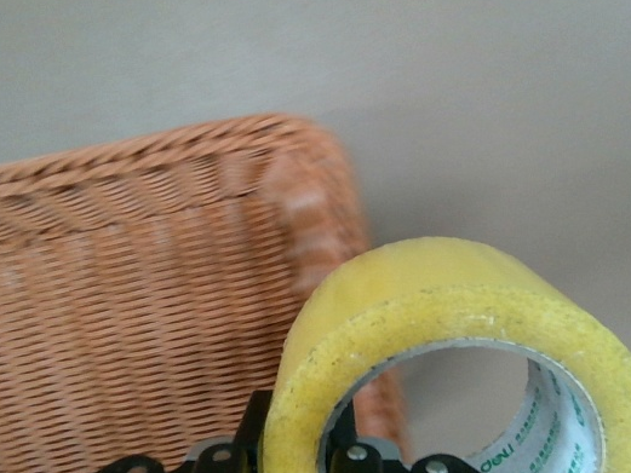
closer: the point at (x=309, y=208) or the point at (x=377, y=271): The point at (x=377, y=271).
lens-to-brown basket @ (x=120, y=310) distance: 27.4 centimeters.
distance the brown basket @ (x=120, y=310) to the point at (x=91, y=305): 1.6 centimeters.
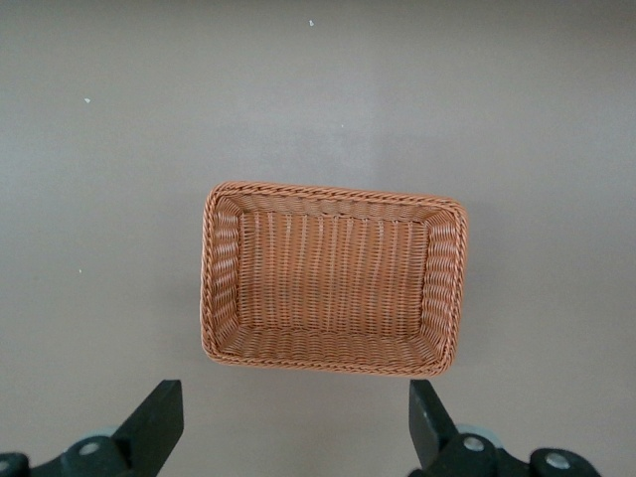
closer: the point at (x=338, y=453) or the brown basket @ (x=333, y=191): The brown basket @ (x=333, y=191).
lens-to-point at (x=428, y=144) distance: 54.9 centimeters.
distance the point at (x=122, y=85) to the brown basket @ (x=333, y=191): 33.4 centimeters.
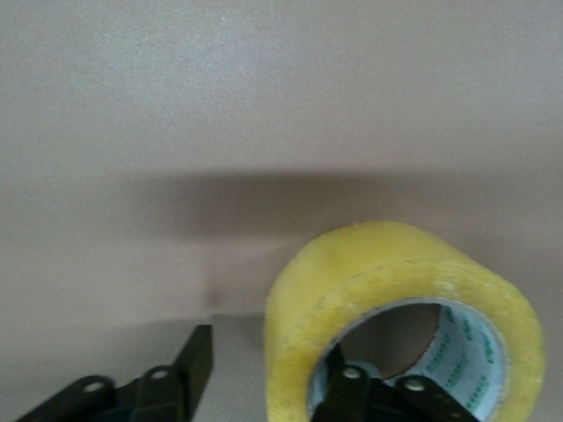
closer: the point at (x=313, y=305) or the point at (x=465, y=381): The point at (x=313, y=305).
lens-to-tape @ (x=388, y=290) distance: 11.6 centimeters.
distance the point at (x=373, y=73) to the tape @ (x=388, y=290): 8.8 centimeters.
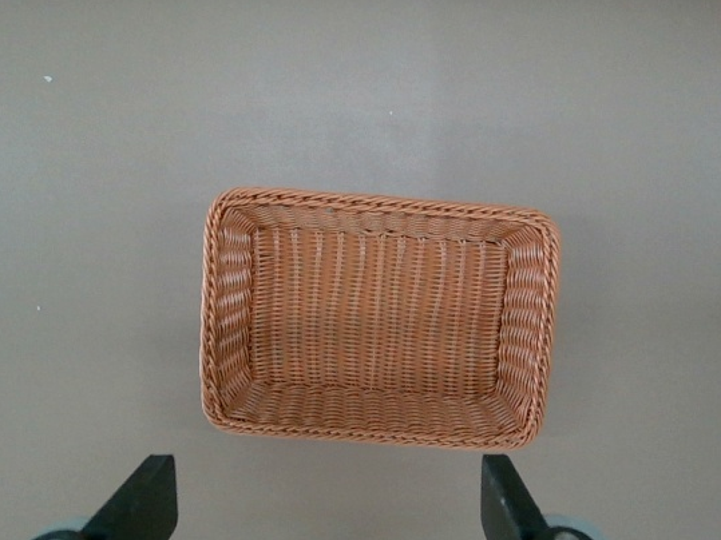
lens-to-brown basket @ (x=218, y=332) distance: 51.2 centimeters.
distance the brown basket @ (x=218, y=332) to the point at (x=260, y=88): 25.5 centimeters.
